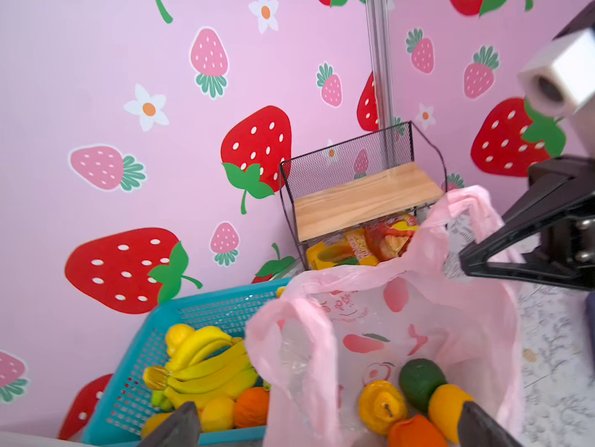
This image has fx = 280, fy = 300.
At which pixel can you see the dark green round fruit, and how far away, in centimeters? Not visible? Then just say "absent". column 420, row 380, 40 cm
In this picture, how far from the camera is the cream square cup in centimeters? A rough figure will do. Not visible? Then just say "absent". absent
